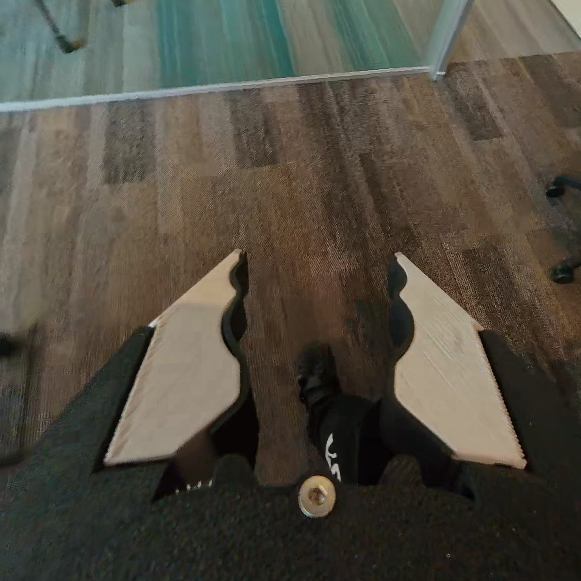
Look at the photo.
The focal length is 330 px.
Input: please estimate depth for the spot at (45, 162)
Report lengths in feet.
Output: Around 4.4 ft.
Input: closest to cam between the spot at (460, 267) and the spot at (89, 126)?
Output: The nearer one is the spot at (460, 267).
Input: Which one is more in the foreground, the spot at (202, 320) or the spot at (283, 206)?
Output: The spot at (202, 320) is the nearer one.
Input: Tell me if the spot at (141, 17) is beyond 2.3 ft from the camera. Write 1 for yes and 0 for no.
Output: 1
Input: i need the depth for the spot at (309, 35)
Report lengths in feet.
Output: 5.2 ft from the camera.
